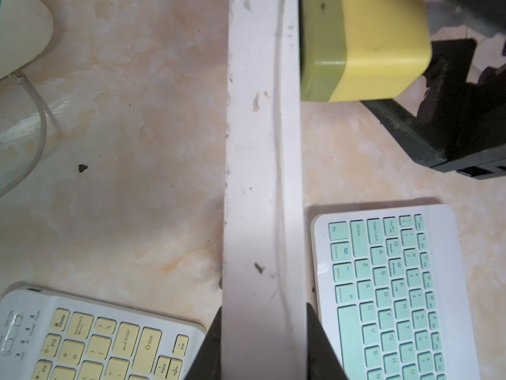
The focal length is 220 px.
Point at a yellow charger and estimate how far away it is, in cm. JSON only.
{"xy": [371, 52], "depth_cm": 7.3}
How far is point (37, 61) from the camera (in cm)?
18.3
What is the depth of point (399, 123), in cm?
12.1
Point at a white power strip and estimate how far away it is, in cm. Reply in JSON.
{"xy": [261, 138], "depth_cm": 6.6}
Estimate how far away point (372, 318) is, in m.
0.194
